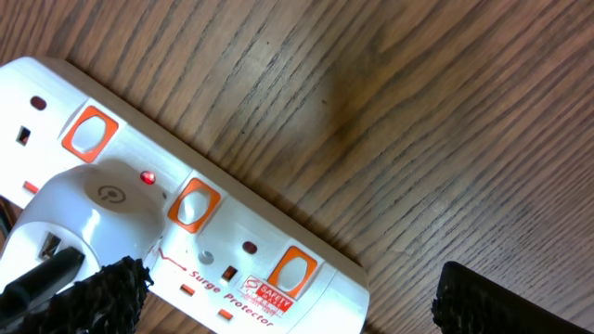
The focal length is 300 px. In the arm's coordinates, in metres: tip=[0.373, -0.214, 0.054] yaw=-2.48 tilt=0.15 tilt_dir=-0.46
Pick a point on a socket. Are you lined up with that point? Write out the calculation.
Socket: at (243, 223)
Spot straight below the gripper: (303, 199)
Gap right in the image ≈ -0.026 m
Gap up in the image ≈ -0.004 m
Image right, in the arm's axes = (cos(yaw), sin(yaw)) = (cos(-2.48), sin(-2.48)) = (-0.789, -0.614)
Image up, in the arm's axes = (-sin(yaw), cos(yaw)) = (0.614, -0.789)
Move = gap right × image right + gap up × image up = -0.026 × (-0.789, -0.614) + (-0.004) × (0.614, -0.789) = (0.018, 0.019) m
Target = tip + move = (0.373, -0.214) + (0.018, 0.019) = (0.391, -0.195) m
Distance to move = √(0.018² + 0.019²) = 0.026 m
Lined up (within 0.02 m)? 0.026 ≥ 0.02, so no
